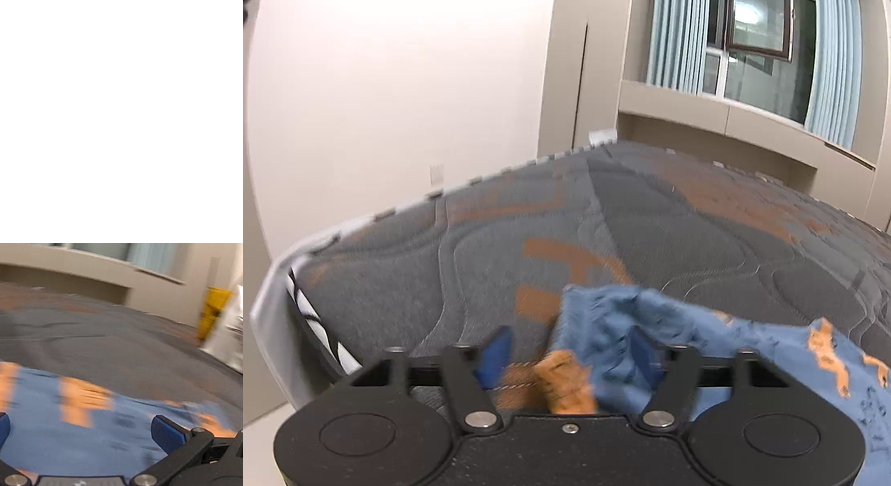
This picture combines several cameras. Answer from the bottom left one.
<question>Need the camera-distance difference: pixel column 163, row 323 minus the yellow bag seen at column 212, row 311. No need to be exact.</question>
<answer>It's 311 millimeters deeper.</answer>
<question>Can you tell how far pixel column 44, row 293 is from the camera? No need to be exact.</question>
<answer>Approximately 1206 millimeters.</answer>
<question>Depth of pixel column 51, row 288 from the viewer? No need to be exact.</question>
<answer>Looks like 2069 millimeters.</answer>
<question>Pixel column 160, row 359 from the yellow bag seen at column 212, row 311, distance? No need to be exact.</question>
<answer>I'd say 532 millimeters.</answer>
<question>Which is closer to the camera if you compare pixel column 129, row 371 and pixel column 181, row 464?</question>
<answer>Should be pixel column 181, row 464.</answer>
